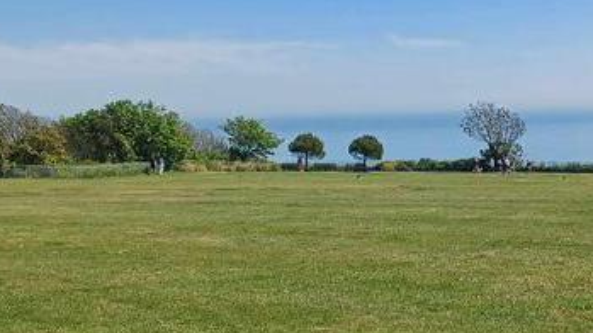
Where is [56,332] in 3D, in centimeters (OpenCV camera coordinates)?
(-265, 184, 1196)

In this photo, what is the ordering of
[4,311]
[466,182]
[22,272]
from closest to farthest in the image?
1. [4,311]
2. [22,272]
3. [466,182]

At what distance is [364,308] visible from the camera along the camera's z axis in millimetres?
12966

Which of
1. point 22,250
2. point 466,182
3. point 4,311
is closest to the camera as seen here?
point 4,311

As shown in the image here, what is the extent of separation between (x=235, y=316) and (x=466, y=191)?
31.8 metres

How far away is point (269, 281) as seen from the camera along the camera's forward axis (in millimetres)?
15577

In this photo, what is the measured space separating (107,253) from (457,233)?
752 cm

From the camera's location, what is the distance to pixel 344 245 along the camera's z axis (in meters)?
20.4

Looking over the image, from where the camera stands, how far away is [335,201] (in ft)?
118

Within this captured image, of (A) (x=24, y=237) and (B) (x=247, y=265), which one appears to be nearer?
(B) (x=247, y=265)

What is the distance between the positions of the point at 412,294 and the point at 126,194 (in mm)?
31693

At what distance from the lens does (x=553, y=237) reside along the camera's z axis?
21.3 m

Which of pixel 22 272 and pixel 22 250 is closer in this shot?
pixel 22 272

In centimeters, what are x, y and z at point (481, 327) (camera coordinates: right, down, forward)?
(208, 180, 1156)

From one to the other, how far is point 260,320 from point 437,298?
259 cm

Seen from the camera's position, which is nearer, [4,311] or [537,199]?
[4,311]

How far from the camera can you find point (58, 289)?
15.2m

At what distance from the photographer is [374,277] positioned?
51.4ft

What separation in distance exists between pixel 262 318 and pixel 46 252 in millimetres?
8874

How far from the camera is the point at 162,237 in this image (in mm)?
22997

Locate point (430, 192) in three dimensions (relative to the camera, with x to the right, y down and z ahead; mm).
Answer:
(5533, 1093, 42426)

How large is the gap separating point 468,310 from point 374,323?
1.41 meters

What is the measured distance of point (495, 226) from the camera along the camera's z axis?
79.0 ft
